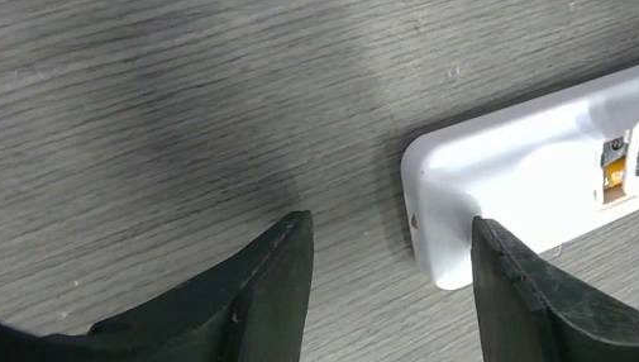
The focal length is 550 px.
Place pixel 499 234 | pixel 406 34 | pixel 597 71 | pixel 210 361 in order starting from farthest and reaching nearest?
pixel 597 71, pixel 406 34, pixel 499 234, pixel 210 361

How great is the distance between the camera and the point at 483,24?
0.151 m

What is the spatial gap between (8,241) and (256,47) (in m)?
0.073

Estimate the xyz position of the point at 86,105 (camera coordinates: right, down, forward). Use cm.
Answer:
(-5.2, -1.7, 13.1)

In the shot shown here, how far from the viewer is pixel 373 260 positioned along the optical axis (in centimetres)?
16.9

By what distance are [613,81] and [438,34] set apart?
0.191 feet

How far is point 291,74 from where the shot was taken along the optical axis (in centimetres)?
14.1

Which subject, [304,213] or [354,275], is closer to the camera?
[304,213]

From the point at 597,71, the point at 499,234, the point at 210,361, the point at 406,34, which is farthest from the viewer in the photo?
the point at 597,71

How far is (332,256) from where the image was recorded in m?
0.165

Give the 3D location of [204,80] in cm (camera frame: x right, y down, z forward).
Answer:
(-2.7, -2.4, 13.6)

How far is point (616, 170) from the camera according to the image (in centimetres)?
15.7

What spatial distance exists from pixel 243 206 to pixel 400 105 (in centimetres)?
5.1

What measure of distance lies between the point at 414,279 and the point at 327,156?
54 mm

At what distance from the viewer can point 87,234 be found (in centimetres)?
14.2

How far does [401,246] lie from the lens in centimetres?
17.0

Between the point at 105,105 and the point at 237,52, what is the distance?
0.032 metres

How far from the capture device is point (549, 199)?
0.507ft

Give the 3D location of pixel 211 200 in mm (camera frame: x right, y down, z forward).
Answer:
(-27, 5, 147)

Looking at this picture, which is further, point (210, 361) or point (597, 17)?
point (597, 17)

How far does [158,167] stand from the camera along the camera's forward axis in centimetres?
14.0

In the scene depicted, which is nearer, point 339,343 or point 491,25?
point 491,25

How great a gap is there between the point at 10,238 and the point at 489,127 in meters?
0.123
